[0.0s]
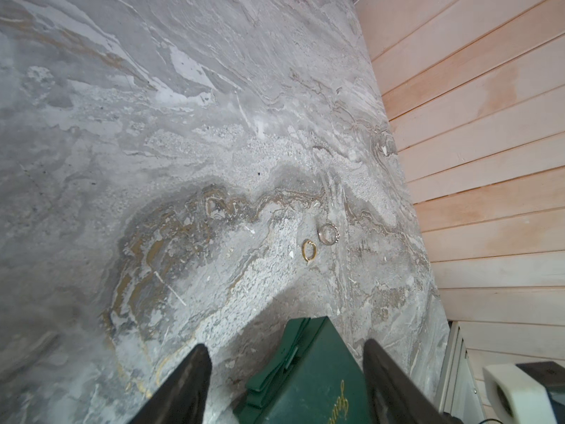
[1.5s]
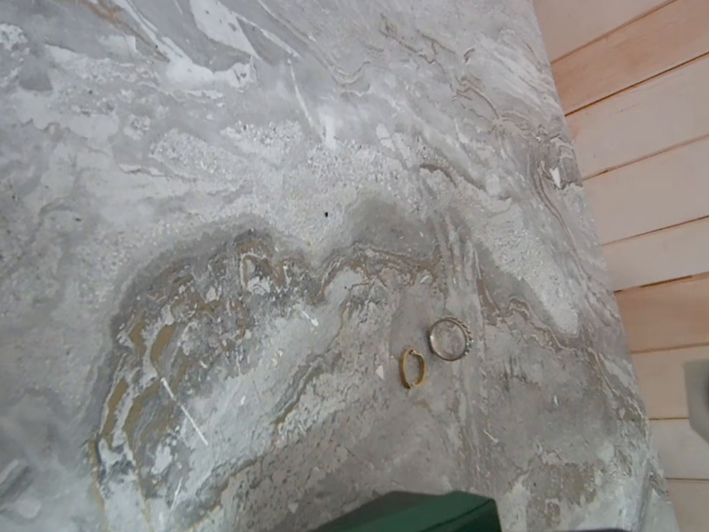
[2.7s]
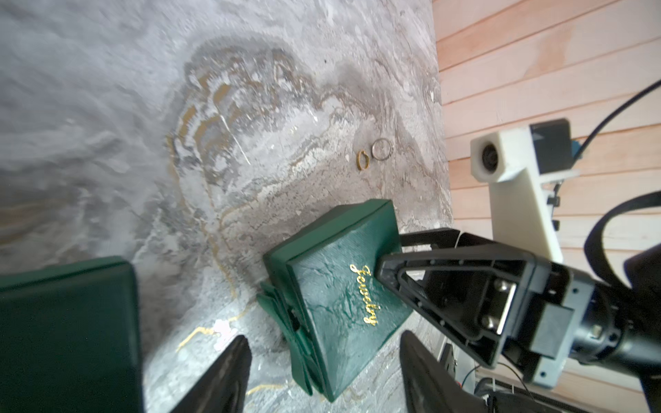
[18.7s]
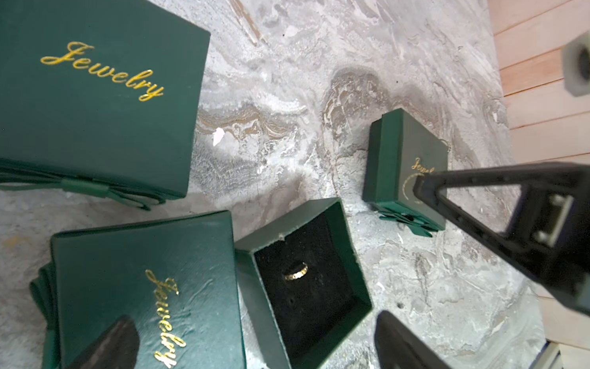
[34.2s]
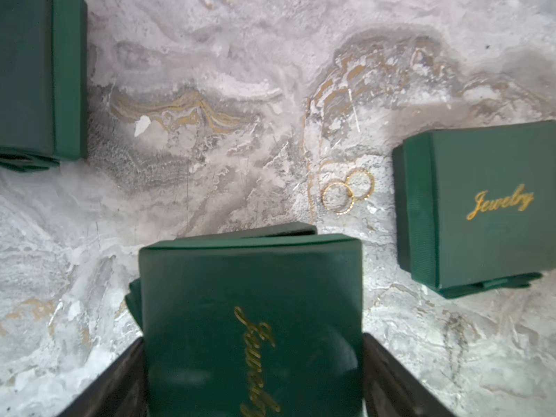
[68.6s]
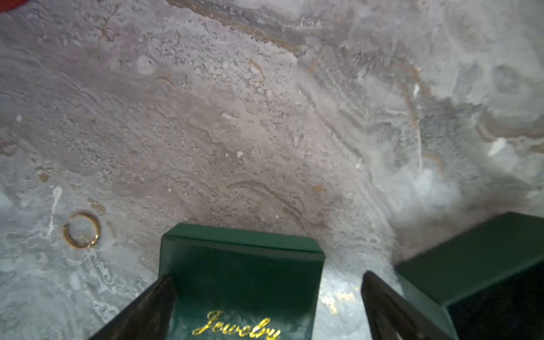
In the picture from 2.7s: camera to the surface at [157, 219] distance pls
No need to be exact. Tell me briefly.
About 10 centimeters.
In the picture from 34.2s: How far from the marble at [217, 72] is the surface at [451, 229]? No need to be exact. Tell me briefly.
Around 16 centimeters, point to point.
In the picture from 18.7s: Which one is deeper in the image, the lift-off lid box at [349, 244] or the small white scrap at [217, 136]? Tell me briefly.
the lift-off lid box
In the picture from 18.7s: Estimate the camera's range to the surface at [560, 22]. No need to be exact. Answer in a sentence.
It's roughly 55 centimeters from the lens.
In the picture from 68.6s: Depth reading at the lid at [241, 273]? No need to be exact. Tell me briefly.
Roughly 9 centimeters.
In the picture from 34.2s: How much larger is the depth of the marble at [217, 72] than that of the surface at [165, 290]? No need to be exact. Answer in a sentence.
The marble at [217, 72] sits 6 centimeters further back.
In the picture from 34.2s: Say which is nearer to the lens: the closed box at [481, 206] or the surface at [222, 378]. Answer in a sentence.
The closer one is the surface at [222, 378].
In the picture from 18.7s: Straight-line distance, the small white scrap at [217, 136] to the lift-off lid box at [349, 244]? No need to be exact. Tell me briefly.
12 centimeters or so.
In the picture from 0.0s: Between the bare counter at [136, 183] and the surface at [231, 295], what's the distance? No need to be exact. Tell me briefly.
Roughly 9 centimeters.
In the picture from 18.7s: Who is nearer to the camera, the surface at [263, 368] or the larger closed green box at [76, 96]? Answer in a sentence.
Pretty sure it's the larger closed green box at [76, 96].
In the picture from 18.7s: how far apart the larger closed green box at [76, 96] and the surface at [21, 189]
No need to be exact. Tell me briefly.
About 5 centimeters apart.
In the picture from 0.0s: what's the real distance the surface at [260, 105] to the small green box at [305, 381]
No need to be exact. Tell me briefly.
Straight line: 21 centimeters.
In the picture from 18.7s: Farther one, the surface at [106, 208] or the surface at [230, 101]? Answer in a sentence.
The surface at [230, 101] lies farther out.
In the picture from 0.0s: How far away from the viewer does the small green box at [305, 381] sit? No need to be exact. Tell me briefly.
Roughly 15 centimeters from the viewpoint.
